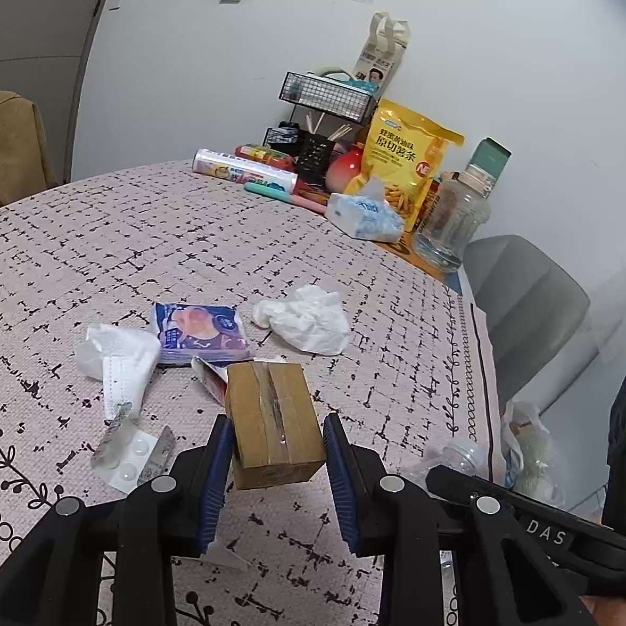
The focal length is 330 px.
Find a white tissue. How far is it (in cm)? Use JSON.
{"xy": [309, 320], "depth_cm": 26.4}
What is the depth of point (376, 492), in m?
0.074
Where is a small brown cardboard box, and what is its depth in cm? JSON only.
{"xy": [268, 400], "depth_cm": 12.3}
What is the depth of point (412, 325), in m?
0.389
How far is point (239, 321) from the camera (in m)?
0.265
